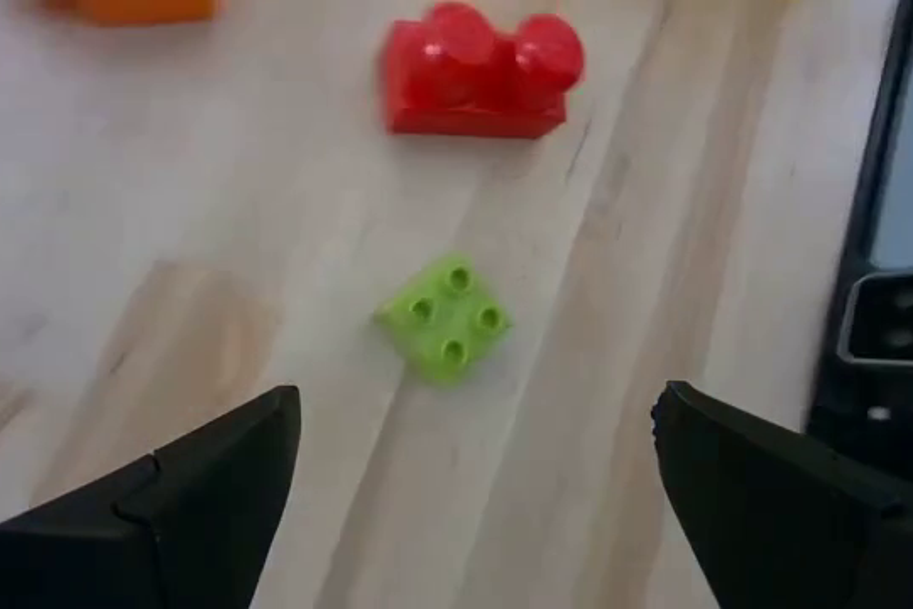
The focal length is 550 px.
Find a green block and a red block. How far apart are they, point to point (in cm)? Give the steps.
Green block: at (445, 320), depth ≈ 17.2 cm
Red block: at (479, 82), depth ≈ 17.1 cm
Difference across the image ≈ 7.5 cm
Depth difference = 17.2 - 17.1 = 0.1 cm
Distance = √(difference across the image² + depth difference²) = √(7.5² + 0.1²) = 7.5 cm
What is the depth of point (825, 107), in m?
0.271
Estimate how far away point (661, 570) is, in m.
0.217
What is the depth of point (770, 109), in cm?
25.8
